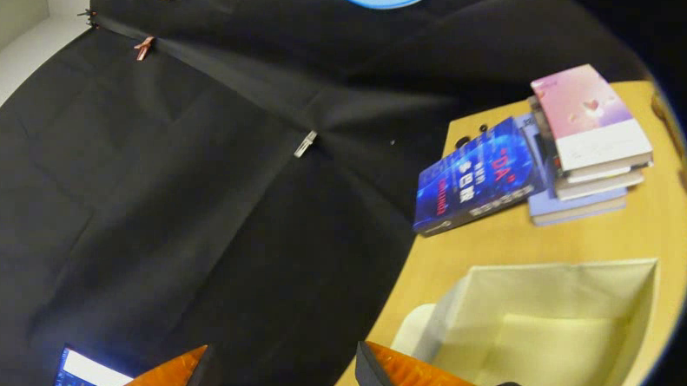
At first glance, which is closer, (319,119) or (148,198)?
(148,198)

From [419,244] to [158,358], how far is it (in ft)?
2.655

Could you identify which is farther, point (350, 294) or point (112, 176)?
point (350, 294)

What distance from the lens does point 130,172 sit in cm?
67.2

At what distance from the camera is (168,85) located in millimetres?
788

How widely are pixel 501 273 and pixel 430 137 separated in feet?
2.544

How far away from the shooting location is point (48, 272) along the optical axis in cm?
46.5

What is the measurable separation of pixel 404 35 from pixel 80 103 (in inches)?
40.38

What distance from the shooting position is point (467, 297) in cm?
23.3

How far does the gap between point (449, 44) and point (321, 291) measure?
2.872 ft

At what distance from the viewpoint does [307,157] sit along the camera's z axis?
93.8 cm

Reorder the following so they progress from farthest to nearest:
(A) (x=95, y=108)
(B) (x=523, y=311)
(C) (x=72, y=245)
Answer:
(A) (x=95, y=108) → (C) (x=72, y=245) → (B) (x=523, y=311)

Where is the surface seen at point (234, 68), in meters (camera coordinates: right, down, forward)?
(-0.339, -0.505, 0.837)

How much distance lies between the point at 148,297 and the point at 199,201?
0.357 meters

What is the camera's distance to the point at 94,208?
23.43 inches

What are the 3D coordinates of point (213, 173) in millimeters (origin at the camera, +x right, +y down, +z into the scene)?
(-384, -78, 790)

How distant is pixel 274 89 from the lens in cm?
88.0

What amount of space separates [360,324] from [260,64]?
1.054m

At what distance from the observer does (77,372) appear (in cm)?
34.3

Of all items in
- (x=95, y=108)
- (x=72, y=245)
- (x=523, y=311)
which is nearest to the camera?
(x=523, y=311)

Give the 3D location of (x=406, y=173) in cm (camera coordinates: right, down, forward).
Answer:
(22.4, -8.4, 99.0)

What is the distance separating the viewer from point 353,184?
38.87 inches

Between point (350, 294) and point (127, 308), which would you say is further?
point (350, 294)
